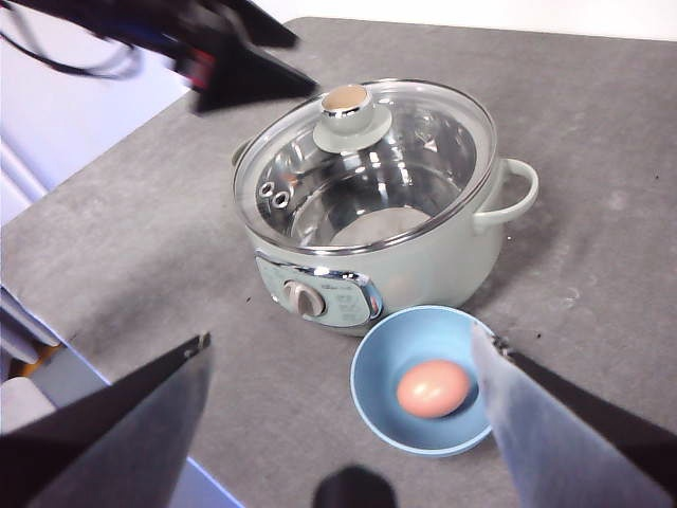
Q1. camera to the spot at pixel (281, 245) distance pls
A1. 0.376 metres or so.

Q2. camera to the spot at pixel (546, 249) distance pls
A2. 0.478 metres or so.

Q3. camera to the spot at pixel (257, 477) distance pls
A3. 0.393 metres or so.

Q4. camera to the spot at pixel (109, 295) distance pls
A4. 0.580 metres or so.

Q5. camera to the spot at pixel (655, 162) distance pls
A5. 0.519 metres or so.

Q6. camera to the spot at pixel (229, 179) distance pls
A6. 0.689 metres or so.

